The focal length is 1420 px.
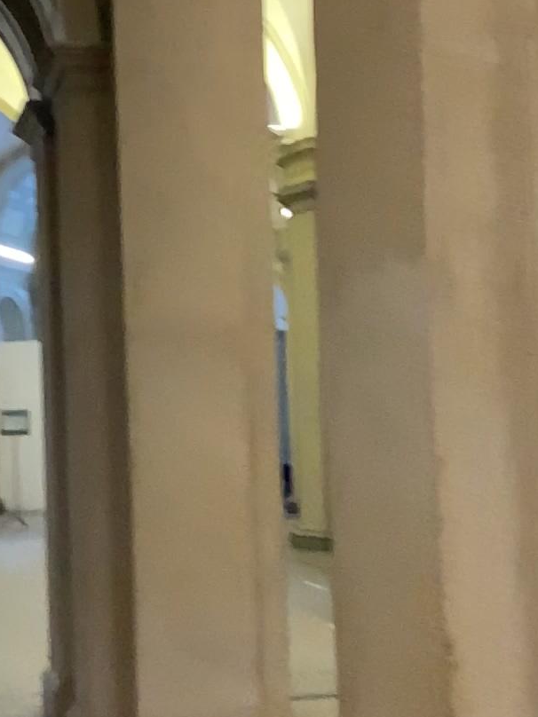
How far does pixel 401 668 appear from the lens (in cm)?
225

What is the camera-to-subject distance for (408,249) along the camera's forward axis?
7.50 ft

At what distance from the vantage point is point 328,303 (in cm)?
243

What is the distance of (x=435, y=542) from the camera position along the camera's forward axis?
209 centimetres

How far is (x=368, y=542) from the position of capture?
7.71 ft

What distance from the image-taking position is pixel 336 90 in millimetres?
2370
